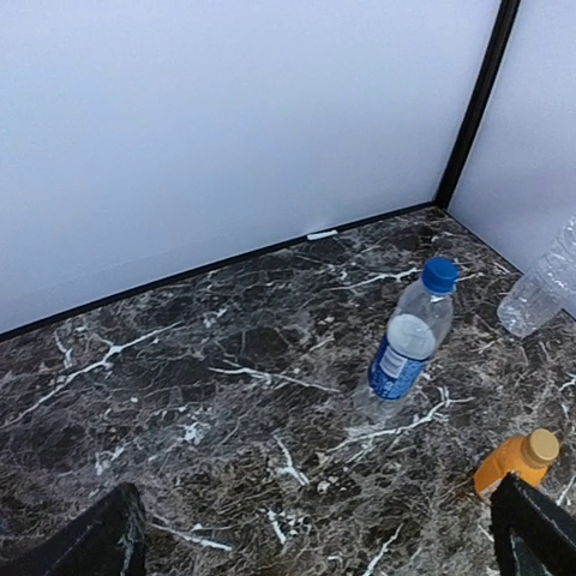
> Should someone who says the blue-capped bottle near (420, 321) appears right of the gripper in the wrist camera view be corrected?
No
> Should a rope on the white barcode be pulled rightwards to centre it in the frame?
No
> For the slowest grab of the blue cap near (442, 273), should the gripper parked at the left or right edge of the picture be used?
Left
